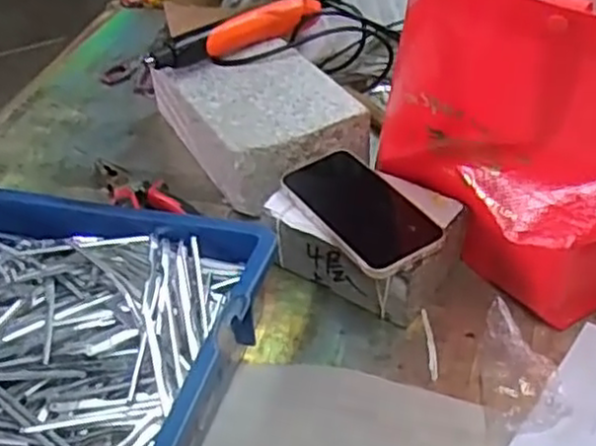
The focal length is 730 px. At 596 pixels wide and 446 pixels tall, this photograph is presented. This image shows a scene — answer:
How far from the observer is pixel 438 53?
496mm

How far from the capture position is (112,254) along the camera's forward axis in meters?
0.582

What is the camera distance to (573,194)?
0.520m

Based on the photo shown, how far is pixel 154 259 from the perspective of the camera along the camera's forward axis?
57.3cm

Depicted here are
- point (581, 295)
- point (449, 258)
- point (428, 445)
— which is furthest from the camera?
point (449, 258)

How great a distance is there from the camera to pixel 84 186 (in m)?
0.748

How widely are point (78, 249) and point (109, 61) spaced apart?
0.421 m

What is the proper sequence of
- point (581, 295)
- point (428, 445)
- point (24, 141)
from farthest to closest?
1. point (24, 141)
2. point (581, 295)
3. point (428, 445)

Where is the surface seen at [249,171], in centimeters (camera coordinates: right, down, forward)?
(-4.3, -4.6, 64.9)

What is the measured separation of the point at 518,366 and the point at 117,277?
11.83 inches

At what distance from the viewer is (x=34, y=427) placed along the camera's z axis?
0.496 meters

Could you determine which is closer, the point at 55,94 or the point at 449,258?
the point at 449,258

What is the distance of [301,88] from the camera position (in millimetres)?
718

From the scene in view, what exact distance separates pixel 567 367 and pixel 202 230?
299mm

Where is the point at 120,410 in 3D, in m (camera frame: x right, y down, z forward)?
(-0.126, 0.134, 0.521)

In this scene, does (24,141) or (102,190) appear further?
(24,141)

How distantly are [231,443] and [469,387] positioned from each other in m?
0.177

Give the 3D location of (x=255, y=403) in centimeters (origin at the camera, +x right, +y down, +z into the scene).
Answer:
(-3.1, 13.1, 53.1)

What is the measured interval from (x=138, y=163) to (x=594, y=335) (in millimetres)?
474

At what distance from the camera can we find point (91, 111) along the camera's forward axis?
0.848 meters

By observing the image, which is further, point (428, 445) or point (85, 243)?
point (85, 243)

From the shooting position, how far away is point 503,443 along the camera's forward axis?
1.617ft

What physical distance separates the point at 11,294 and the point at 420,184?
33.9 cm
